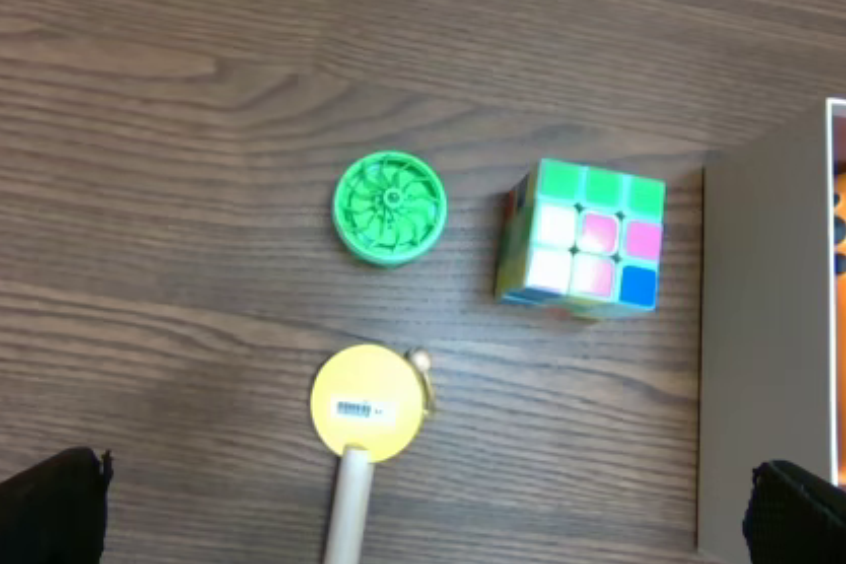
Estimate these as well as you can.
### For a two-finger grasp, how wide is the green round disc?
2.0 in

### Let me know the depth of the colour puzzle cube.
10.8 in

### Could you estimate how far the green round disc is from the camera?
11.7 in

